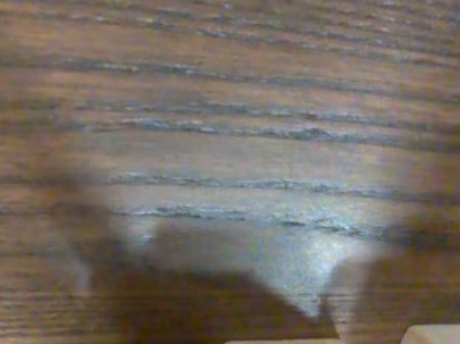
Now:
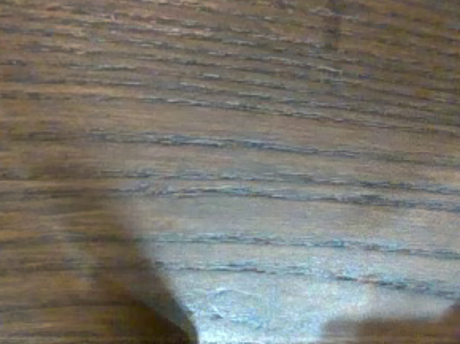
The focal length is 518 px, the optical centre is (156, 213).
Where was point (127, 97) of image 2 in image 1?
[20, 12]
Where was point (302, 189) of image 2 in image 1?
[235, 122]
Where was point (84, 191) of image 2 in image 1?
out of view
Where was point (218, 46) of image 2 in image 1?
out of view
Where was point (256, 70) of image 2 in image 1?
out of view
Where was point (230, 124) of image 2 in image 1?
[145, 45]
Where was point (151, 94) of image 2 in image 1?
[48, 9]
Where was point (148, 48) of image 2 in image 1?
out of view
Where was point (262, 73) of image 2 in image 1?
out of view
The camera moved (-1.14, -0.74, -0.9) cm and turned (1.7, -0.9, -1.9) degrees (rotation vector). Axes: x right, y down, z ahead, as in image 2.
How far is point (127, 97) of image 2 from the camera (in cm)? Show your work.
Same point in image 1: (20, 12)
Lens distortion: small
Without the rotation = (20, 12) rotated by (-1.7, 0.9, 1.9) degrees = (36, 26)
Shift in x = 36 − 127 = -91 px
Pixels from centre = 36 − 156 = -120 px
Depth = (focal length × move right − pixels from centre × move ahead) / shift = (518 × (-1.14) − (-120) × (-0.9)) / (-91) = (-590.52 − 108) / (-91) = -698.52 / (-91) = 7.7 cm
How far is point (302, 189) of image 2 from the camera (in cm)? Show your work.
Same point in image 1: (235, 122)
Lens distortion: small
Without the rotation = (235, 122) rotated by (-1.7, 0.9, 1.9) degrees = (246, 140)
Shift in x = 246 − 302 = -56 px
Pixels from centre = 246 − 156 = 90 px
Depth = (focal length × move right − pixels from centre × move ahead) / shift = (518 × (-1.14) − 90 × (-0.9)) / (-56) = (-590.52 − (-81)) / (-56) = -509.52 / (-56) = 9.1 cm
